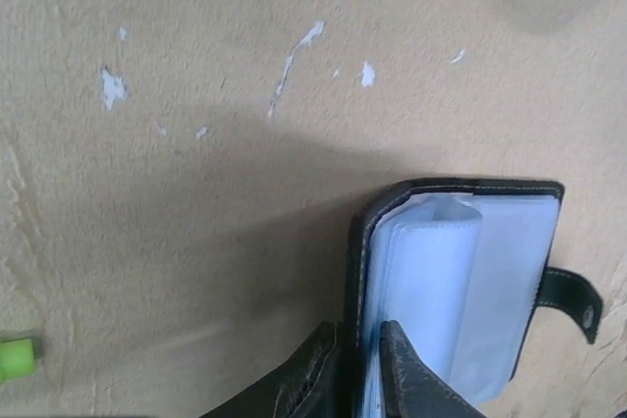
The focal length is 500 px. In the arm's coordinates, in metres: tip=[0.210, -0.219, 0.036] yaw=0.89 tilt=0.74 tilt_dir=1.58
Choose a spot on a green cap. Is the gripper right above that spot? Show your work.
Green cap: pixel (14, 364)
Where the gripper would land: (314, 293)
Gap right in the picture ≈ -0.083 m
Gap up in the picture ≈ 0.009 m, ignoring height (the point only appears below the landing spot because of the viewpoint)
Picture right, in the arm's axes = (cos(yaw), sin(yaw)) = (cos(0.89), sin(0.89)) = (0.629, 0.777)
Picture up, in the arm's axes = (-sin(yaw), cos(yaw)) = (-0.777, 0.629)
Move = gap right × picture right + gap up × picture up = -0.083 × (0.629, 0.777) + 0.009 × (-0.777, 0.629) = (-0.059, -0.059) m
New position = tip + move = (0.210, -0.219) + (-0.059, -0.059) = (0.151, -0.278) m
Length of the move = √((-0.059)² + (-0.059)²) = 0.083 m
Lined up (within 0.02 m)? 0.083 ≥ 0.02, so no
